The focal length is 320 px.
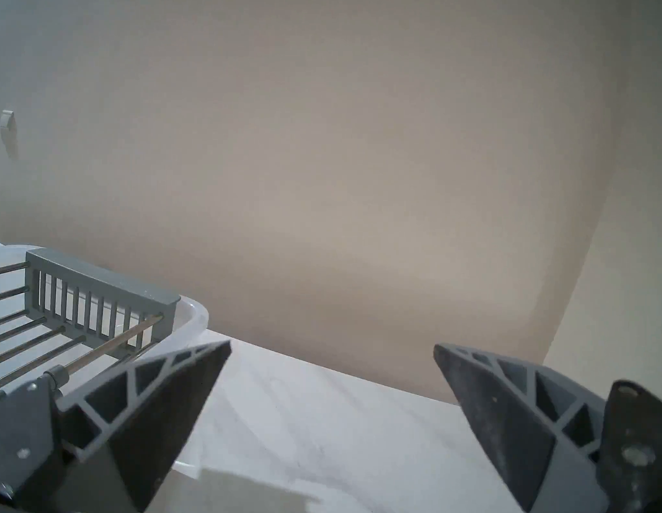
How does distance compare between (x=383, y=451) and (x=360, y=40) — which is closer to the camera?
(x=383, y=451)

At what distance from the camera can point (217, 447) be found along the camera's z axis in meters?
0.433

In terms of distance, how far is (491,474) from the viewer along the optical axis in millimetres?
508

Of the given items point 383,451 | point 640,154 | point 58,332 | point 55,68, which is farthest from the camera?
point 55,68

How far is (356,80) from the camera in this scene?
2.937 feet

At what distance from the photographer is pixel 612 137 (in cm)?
83.7

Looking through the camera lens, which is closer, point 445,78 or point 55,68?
point 445,78

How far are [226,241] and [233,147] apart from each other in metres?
0.297

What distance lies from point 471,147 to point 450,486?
85.2 centimetres

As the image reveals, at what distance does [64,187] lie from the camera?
3.357 feet

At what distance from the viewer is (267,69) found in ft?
2.995

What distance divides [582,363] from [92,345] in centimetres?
114.8

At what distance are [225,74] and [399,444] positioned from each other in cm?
108.4

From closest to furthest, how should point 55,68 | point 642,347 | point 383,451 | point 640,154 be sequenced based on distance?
point 383,451 → point 642,347 → point 640,154 → point 55,68

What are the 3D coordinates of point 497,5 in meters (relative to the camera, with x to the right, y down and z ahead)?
(0.500, -0.759, 0.808)

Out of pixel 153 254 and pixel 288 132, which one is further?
pixel 153 254

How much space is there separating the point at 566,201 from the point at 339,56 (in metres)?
0.821

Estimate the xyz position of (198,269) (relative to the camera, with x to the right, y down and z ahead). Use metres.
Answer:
(-0.442, 0.042, 1.031)

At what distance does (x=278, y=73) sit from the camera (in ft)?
2.993

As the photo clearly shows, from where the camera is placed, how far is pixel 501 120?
2.851 feet

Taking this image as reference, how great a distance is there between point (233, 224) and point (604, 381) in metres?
1.177

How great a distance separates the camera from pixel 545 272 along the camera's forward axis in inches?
36.44

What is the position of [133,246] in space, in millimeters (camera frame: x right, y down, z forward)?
(-678, -35, 1037)
